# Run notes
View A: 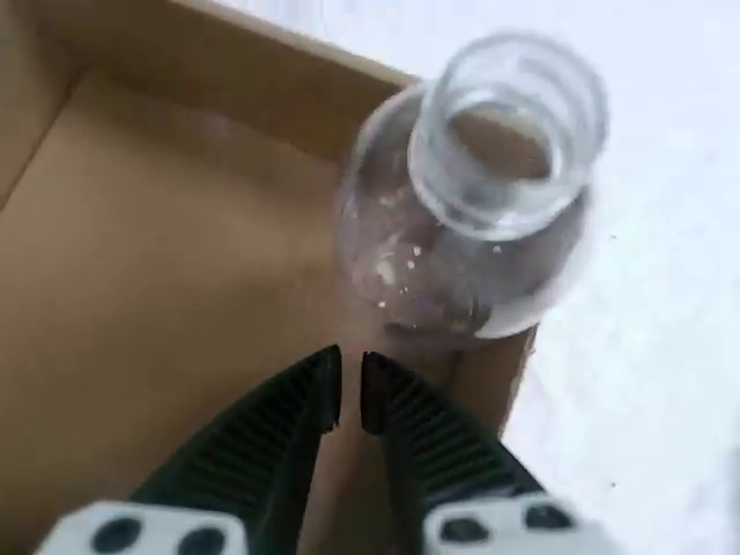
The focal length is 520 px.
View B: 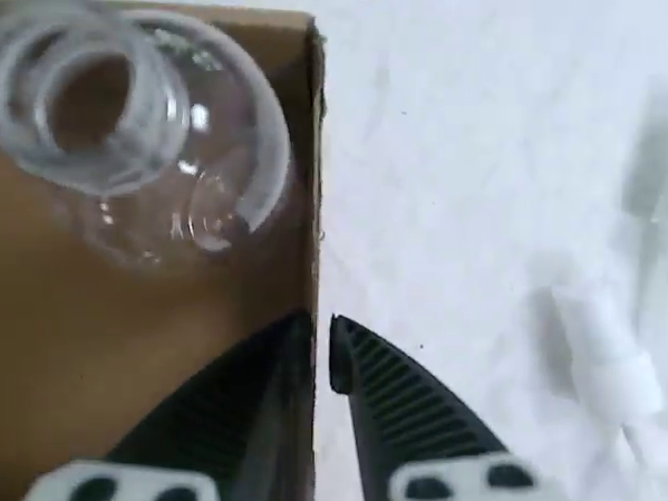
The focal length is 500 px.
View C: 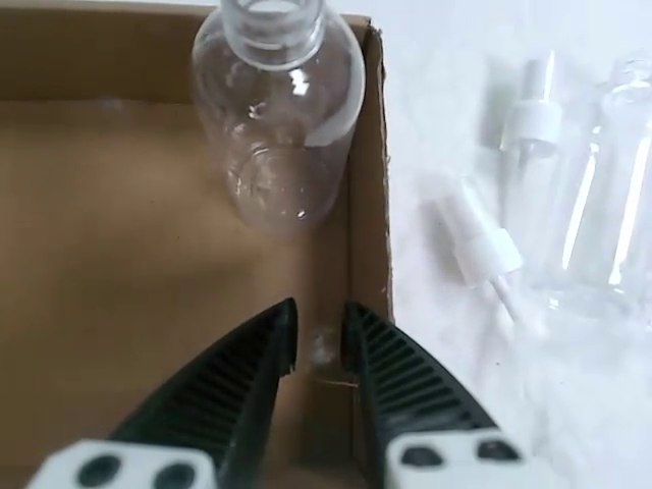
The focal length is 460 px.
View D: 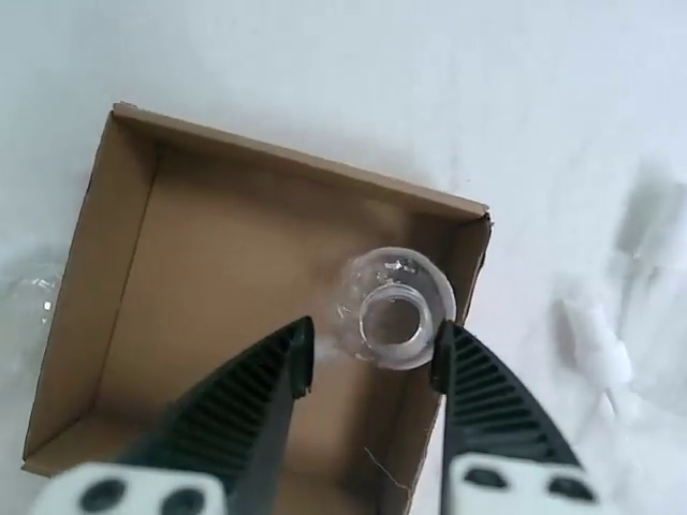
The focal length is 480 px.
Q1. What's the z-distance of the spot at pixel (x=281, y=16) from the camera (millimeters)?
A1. 239

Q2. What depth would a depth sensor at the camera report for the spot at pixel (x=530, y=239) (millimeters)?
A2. 240

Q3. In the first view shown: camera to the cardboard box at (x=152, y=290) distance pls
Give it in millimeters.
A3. 160

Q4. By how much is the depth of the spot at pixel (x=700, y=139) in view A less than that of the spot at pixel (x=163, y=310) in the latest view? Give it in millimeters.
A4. 67

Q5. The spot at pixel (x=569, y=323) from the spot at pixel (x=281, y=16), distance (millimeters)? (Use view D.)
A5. 208

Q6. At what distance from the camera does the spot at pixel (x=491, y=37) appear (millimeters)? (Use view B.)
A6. 168

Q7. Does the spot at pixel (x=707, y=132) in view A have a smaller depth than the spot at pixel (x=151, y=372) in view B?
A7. nope

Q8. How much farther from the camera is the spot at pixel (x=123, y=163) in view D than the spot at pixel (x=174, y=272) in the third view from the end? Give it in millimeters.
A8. 65

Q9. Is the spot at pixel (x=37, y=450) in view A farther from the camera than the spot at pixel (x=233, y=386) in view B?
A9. yep

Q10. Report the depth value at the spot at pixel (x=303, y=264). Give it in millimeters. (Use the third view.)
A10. 187

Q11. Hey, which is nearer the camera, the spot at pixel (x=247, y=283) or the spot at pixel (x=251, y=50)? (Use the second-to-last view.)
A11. spot at pixel (x=251, y=50)

